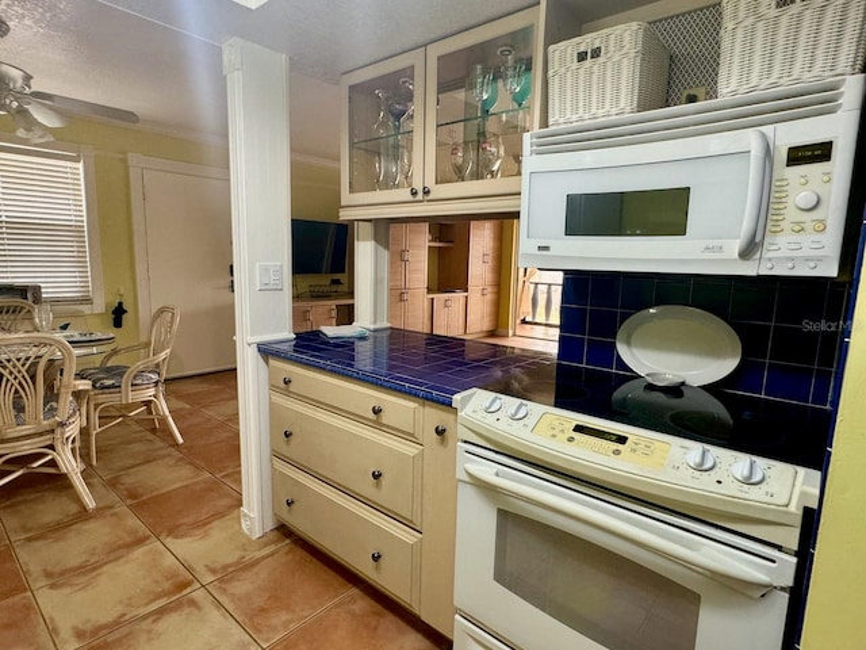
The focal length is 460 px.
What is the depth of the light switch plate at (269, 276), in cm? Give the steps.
Edges: (269, 262), (269, 291)
Actual size ≈ 11.9 cm
Apparent size = 291 − 262 = 29 px
Depth = focal length × actual size / apparent size = 460 × 11.9 / 29 = 188.8 cm
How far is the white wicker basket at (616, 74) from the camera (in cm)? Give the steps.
Edges: (547, 74), (668, 74)
Actual size ≈ 31.0 cm
Apparent size = 668 − 547 = 121 px
Depth = focal length × actual size / apparent size = 460 × 31.0 / 121 = 117.9 cm
